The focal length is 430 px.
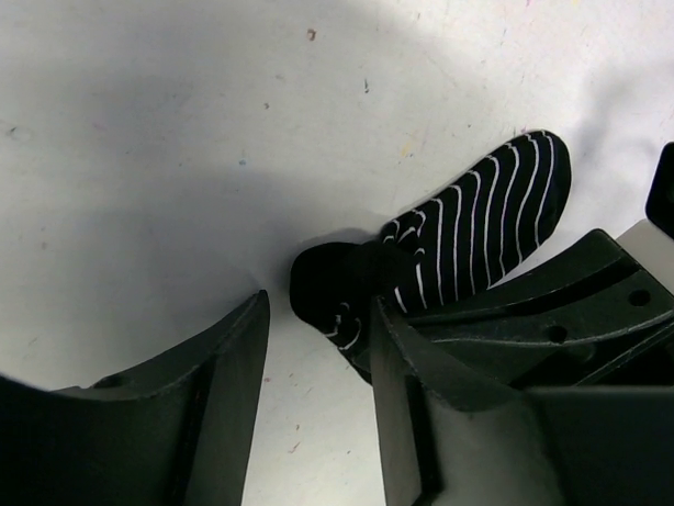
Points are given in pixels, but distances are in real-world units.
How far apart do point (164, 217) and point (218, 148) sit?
0.024 metres

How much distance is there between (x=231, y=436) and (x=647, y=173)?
1.158ft

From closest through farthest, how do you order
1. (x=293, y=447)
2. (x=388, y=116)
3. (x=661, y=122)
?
1. (x=388, y=116)
2. (x=293, y=447)
3. (x=661, y=122)

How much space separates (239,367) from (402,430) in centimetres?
4.5

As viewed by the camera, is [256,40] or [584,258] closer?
[256,40]

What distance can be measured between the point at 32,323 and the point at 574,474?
0.124 meters

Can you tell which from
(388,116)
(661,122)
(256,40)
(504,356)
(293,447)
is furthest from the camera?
(661,122)

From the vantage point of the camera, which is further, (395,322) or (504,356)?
(504,356)

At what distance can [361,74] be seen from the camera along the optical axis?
0.134 meters

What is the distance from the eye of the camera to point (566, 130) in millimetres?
222

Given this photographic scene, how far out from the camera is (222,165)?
120mm

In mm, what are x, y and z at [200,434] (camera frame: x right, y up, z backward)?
(-24, -32, -74)

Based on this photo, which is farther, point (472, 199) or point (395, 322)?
point (472, 199)

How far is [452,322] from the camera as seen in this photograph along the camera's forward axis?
18.3 centimetres

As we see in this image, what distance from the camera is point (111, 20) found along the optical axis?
9.1 centimetres

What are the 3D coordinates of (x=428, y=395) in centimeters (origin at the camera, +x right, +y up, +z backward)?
(1.4, -2.2, -6.7)

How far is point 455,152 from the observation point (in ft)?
0.581

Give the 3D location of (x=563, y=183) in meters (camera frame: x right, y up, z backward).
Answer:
(0.120, 0.036, -0.226)

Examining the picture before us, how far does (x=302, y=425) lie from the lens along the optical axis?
203 millimetres

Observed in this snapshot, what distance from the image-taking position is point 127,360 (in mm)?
131

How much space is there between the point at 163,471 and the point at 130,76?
8.4 centimetres

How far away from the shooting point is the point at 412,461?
0.214 ft

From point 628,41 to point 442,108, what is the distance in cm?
13.3
